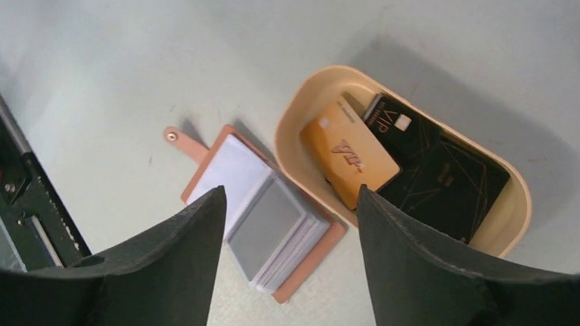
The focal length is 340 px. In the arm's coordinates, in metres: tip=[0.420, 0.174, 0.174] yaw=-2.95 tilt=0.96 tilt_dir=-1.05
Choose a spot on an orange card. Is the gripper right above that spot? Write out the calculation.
Orange card: pixel (349, 161)
Spot straight below the gripper: (363, 175)
Gap right in the image ~ -0.012 m
Gap up in the image ~ 0.012 m
Image right, in the arm's axes = (cos(yaw), sin(yaw)) = (cos(-2.95), sin(-2.95)) = (-0.982, -0.190)
Image up, in the arm's axes = (-sin(yaw), cos(yaw)) = (0.190, -0.982)
Move = gap right * image right + gap up * image up = -0.012 * (-0.982, -0.190) + 0.012 * (0.190, -0.982) = (0.014, -0.010) m
Goal = tip + move = (0.420, 0.174) + (0.014, -0.010) = (0.434, 0.164) m
Distance to move = sqrt(0.014**2 + (-0.010)**2) = 0.017 m
Lined up (within 0.02 m)? 0.017 < 0.02, so yes
